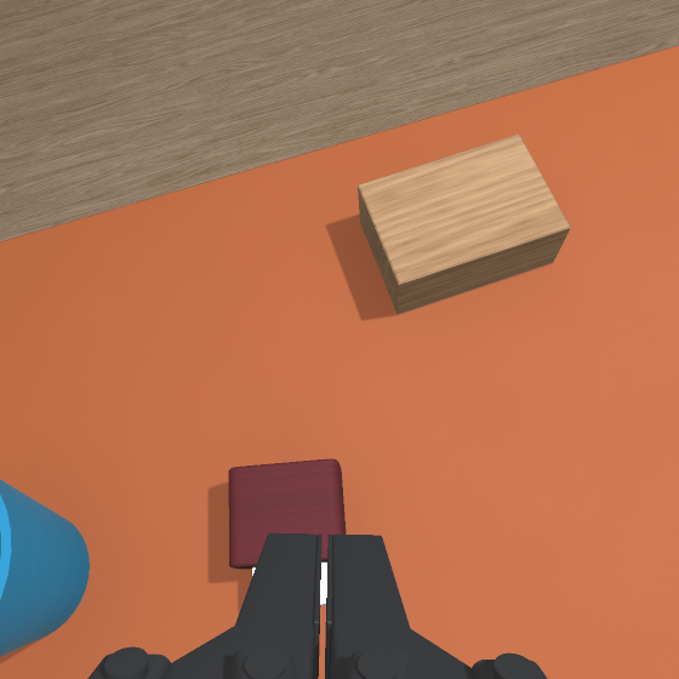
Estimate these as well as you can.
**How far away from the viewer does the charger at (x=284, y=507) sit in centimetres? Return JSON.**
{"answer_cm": 23.6}

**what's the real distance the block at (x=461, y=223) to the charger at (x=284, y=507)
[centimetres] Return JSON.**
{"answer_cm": 13.6}

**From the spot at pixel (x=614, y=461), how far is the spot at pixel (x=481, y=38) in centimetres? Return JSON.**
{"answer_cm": 108.1}

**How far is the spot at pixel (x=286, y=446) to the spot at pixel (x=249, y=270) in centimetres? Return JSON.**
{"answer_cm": 8.7}

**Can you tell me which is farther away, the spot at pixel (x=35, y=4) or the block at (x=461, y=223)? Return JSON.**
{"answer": "spot at pixel (x=35, y=4)"}

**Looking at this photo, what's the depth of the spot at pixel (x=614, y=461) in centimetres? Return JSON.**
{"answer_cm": 25.9}

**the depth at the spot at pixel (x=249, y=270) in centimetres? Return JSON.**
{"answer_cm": 30.2}

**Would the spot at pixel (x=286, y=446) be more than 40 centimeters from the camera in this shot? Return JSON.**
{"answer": false}

